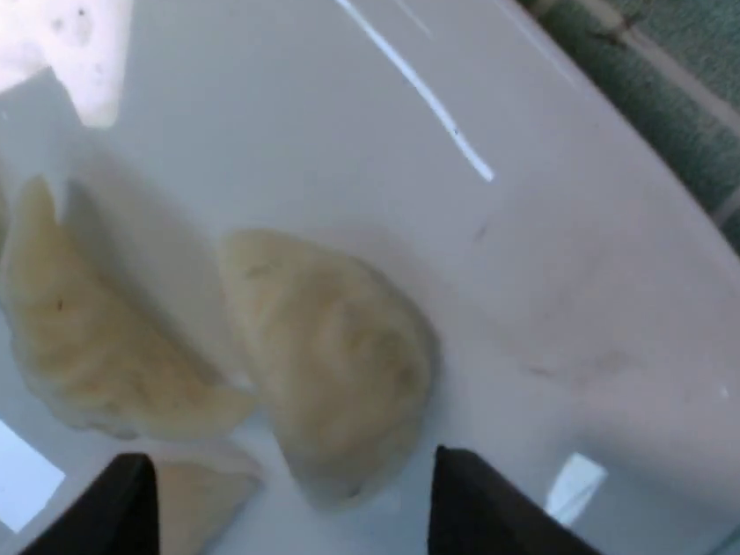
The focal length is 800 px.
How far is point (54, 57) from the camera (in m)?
0.15
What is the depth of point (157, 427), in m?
0.16
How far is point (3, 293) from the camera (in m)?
0.16
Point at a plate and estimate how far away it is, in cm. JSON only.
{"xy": [475, 106], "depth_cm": 12.9}
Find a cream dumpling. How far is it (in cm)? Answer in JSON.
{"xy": [335, 352], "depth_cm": 14.1}
